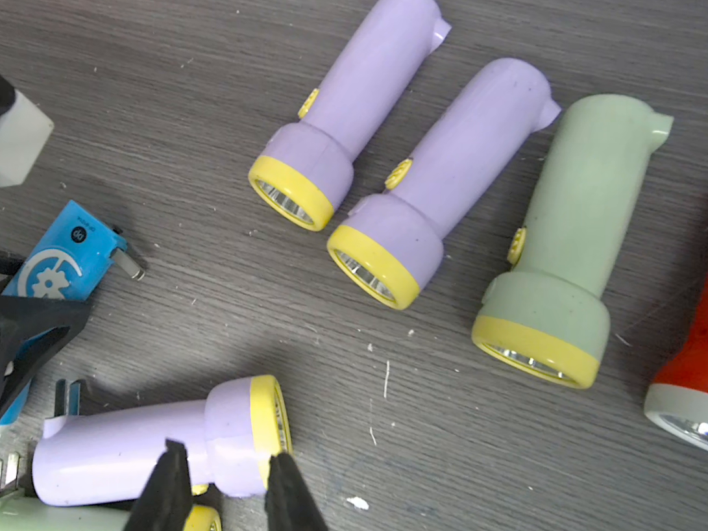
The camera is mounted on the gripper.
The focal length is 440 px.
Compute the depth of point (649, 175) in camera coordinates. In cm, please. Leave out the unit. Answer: 25.6
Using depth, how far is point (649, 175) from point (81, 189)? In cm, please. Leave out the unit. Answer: 29.9
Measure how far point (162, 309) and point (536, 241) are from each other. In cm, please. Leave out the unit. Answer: 18.3
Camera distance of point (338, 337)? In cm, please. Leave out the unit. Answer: 23.4
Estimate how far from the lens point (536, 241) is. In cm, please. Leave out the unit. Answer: 21.6
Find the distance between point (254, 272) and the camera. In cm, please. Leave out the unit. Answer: 23.2
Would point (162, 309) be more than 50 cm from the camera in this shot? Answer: no
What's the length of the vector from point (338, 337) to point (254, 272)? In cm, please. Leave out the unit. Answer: 5.4
